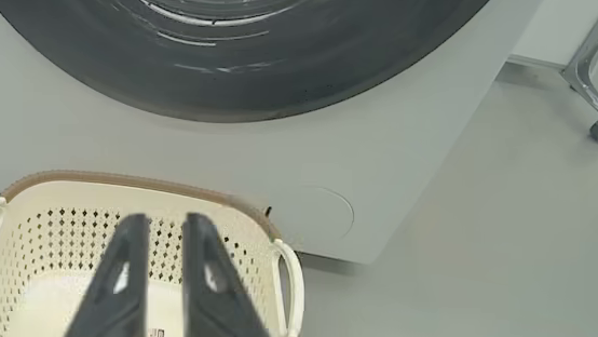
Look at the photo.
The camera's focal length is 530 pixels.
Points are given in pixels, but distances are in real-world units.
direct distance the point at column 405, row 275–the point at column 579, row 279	0.280 m.
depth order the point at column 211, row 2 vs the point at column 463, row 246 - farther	The point at column 463, row 246.
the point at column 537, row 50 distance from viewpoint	1.284 m.
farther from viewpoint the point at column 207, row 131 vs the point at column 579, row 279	The point at column 579, row 279.
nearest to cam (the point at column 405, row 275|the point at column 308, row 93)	The point at column 308, row 93.
